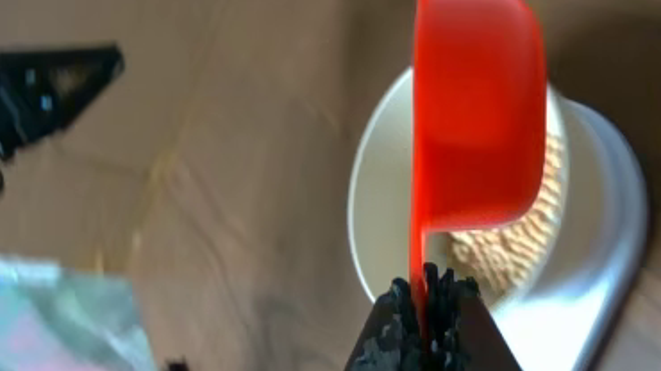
Question: what is distance of the spot at (334, 250) to the camera
(in mm)
Answer: 582mm

Question: Pick the nearer of the spot at (324, 332) and the spot at (301, 98).
Answer: The spot at (324, 332)

Question: Let me know how far beyond the spot at (561, 225) the spot at (610, 227) sits along the viewing direction. (in mm)
Answer: 44mm

Question: depth from camera for the spot at (293, 293)
(in mm)
Answer: 630mm

Question: Please report the distance between the lens and the spot at (27, 343). (in mm)
Answer: 1141mm

Question: What's the spatial distance between the spot at (561, 225) and the spot at (324, 332) in mm?
Answer: 350mm

